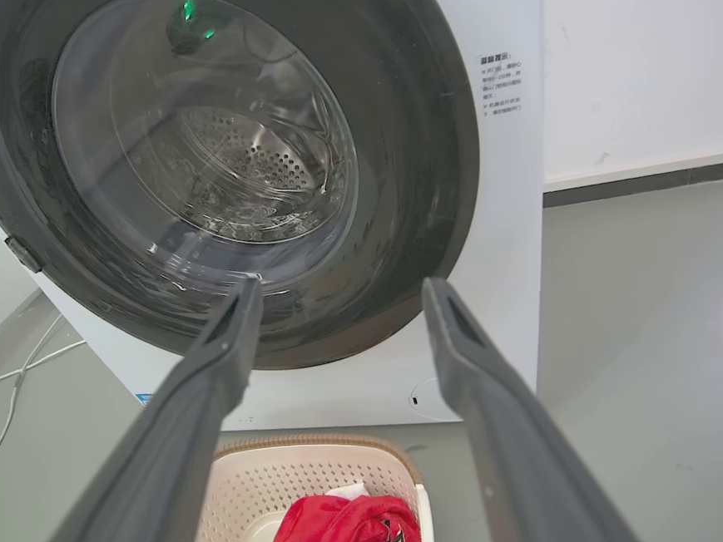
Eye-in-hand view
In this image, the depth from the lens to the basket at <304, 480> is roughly 55.7 cm.
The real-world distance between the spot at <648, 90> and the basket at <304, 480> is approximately 100.0 cm.
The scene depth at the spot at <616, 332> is 71.3 cm.
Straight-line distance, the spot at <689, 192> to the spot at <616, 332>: 49.1 cm.
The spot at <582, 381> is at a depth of 65.7 cm.
